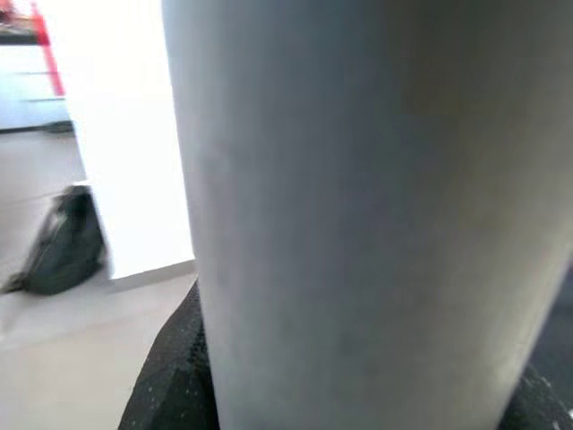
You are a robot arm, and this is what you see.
<question>How far off is the surface at [549, 401] from the leg located at [358, 225]?</question>
<answer>about 51 millimeters</answer>
<question>I need to know: is the surface at [282, 184] over 80 millimeters from the camera? Yes or no?</question>
<answer>no</answer>
<question>how far away is the surface at [549, 401] from the camera in this shot</question>
<answer>about 62 millimeters</answer>
<question>How far apart are the surface at [373, 121] and the surface at [548, 124] in real space, point to point?</question>
<answer>about 21 millimeters</answer>
<question>Where along the depth axis is the leg located at [358, 225], counting from the camera?</question>
<answer>about 44 millimeters</answer>
